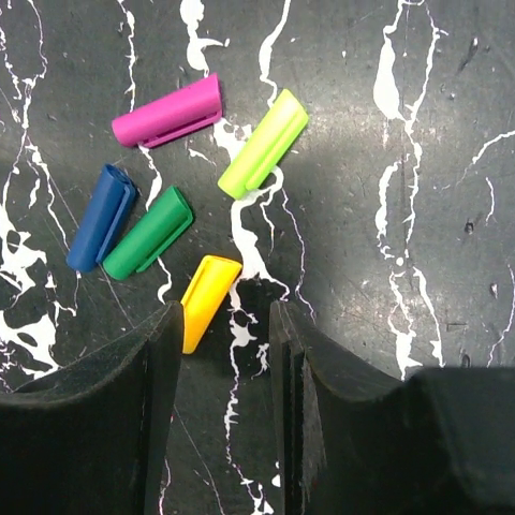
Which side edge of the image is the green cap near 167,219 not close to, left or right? Right
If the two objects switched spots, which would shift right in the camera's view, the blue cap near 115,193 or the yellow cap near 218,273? The blue cap
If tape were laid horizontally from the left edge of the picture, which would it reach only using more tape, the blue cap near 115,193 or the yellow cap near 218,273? The yellow cap
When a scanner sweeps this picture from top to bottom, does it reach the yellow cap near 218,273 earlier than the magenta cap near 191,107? No
